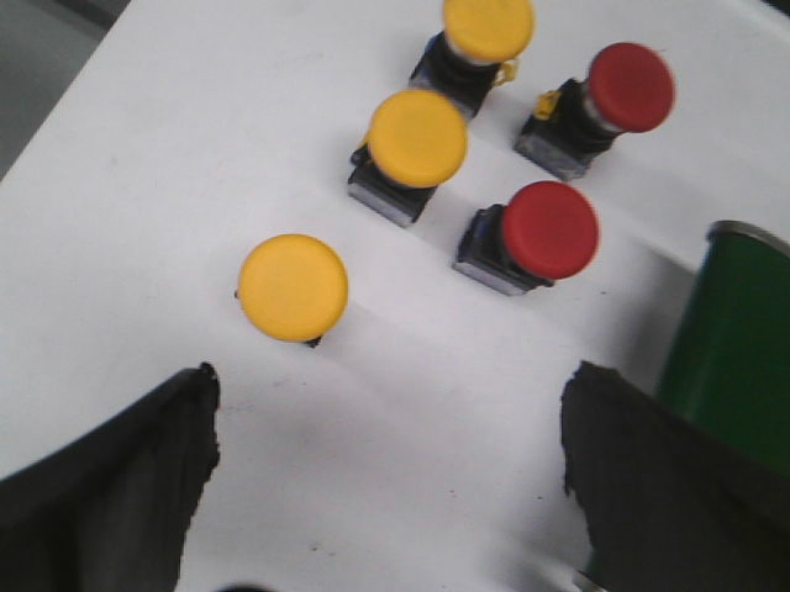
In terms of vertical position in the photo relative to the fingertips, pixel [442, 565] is further down.
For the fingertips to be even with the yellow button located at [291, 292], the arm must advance 9.7 centimeters.
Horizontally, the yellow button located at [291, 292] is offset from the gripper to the left.
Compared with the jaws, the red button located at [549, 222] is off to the right.
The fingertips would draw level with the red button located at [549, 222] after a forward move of 12.6 centimeters.
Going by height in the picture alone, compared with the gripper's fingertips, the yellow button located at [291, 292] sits higher.
